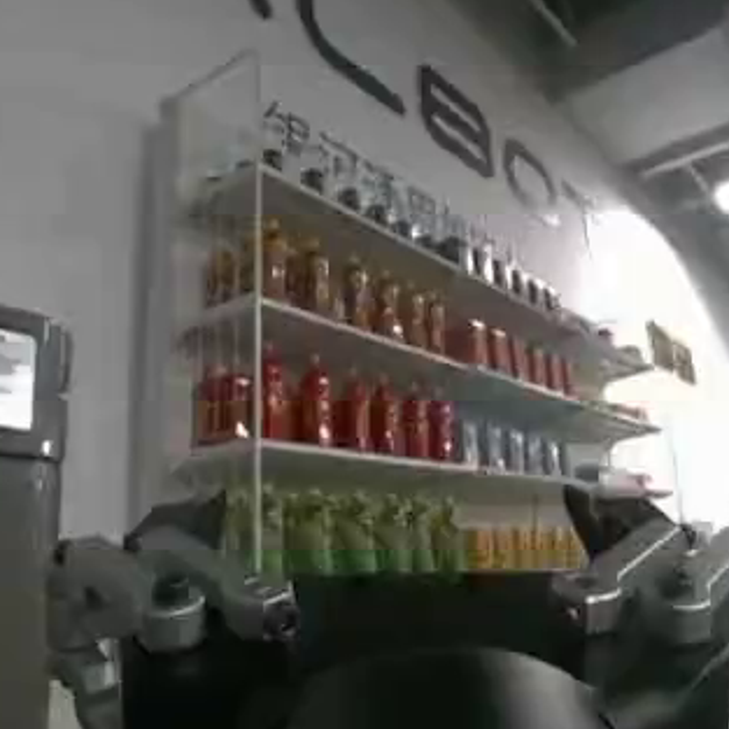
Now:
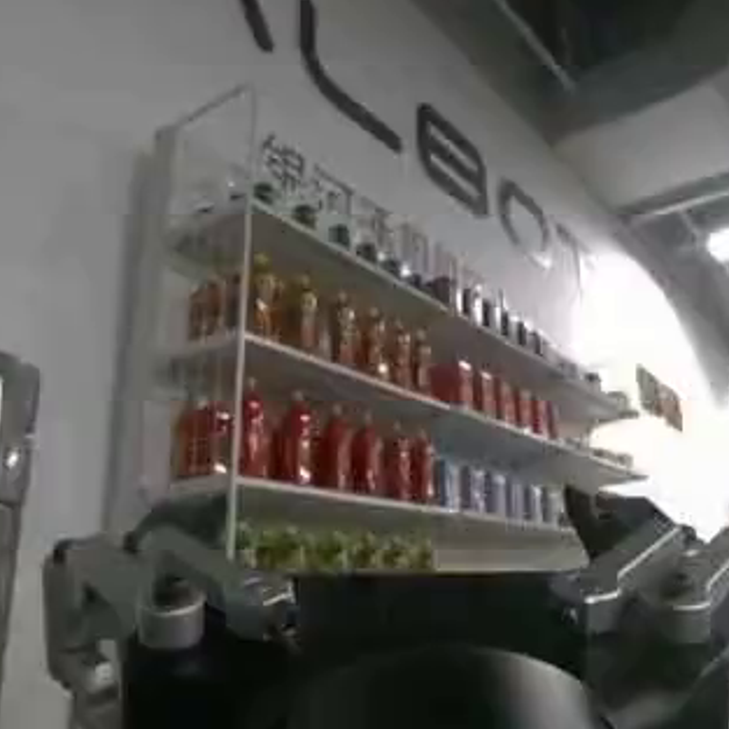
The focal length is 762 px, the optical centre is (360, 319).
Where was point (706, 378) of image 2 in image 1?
[717, 331]
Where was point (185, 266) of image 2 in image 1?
[197, 234]
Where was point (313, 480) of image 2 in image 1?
[334, 442]
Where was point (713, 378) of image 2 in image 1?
[724, 330]
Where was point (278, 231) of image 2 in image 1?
[288, 197]
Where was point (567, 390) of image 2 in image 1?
[580, 346]
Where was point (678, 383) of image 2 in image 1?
[689, 336]
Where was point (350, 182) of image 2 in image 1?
[355, 146]
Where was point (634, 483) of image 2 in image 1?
[649, 436]
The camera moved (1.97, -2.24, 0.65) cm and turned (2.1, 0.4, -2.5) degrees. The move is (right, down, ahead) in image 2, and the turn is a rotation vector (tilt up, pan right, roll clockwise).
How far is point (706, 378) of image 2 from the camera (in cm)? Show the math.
Match in image 1: (717, 331)
Lens distortion: small
With the camera's turn undone = (717, 331) rotated by (-2.1, -0.4, 2.5) degrees = (710, 374)
Parallax in x = 710 - 706 = 4 px, too small to triangulate
Depth by eye ≈ 470.4 cm
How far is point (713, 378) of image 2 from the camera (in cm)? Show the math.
Match in image 1: (724, 330)
Lens distortion: small
With the camera's turn undone = (724, 330) rotated by (-2.1, -0.4, 2.5) degrees = (717, 374)
Parallax in x = 717 - 713 = 4 px, too small to triangulate
Depth by eye ≈ 483.0 cm
